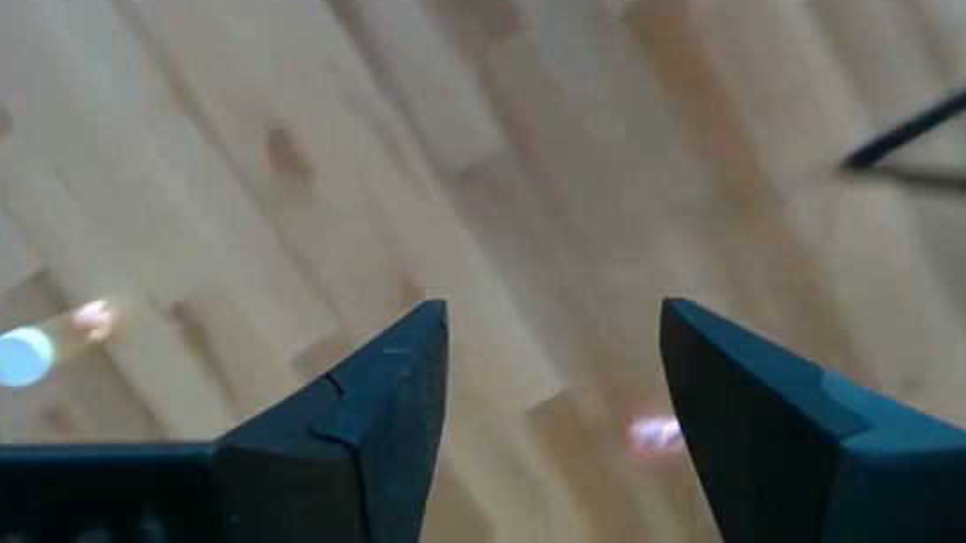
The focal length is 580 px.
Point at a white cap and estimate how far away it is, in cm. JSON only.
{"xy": [20, 353], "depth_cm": 27.4}
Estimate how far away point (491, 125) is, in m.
0.321
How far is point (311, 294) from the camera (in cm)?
33.4
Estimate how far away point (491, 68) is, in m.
0.316
